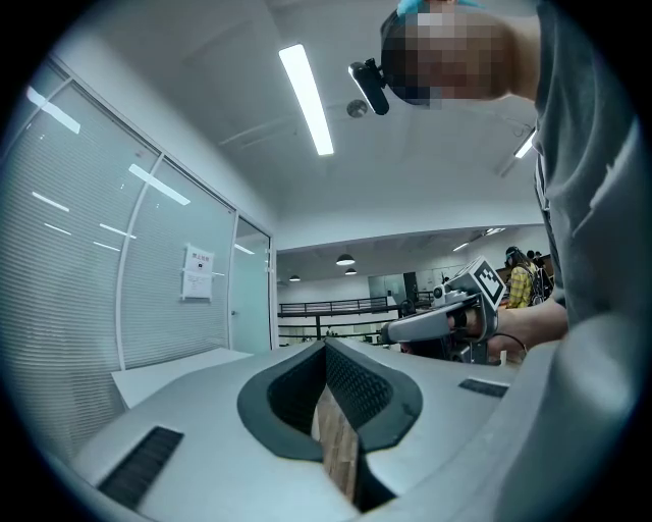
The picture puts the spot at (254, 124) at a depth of 5.3 feet.
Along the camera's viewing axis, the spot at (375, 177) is 9.2 feet out.
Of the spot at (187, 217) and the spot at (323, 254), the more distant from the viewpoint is the spot at (323, 254).
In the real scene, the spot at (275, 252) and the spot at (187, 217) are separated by 5.7 feet, point to point.
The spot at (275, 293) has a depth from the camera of 8.7 feet.
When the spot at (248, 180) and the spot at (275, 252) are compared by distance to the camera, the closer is the spot at (248, 180).
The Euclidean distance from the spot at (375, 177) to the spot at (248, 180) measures 7.7 feet.
